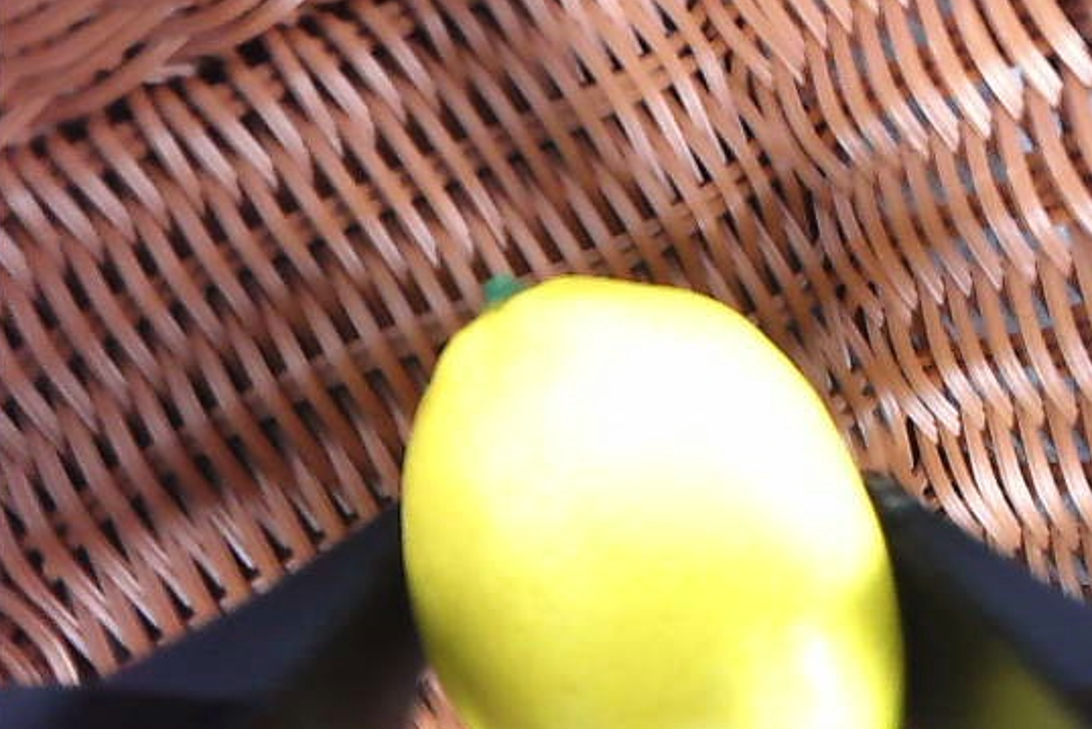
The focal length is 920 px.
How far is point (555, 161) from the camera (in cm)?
14.5
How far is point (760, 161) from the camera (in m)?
0.150
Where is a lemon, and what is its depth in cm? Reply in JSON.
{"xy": [654, 543], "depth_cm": 8.9}
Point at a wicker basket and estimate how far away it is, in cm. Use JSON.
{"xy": [845, 133], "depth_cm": 13.8}
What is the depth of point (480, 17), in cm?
14.1
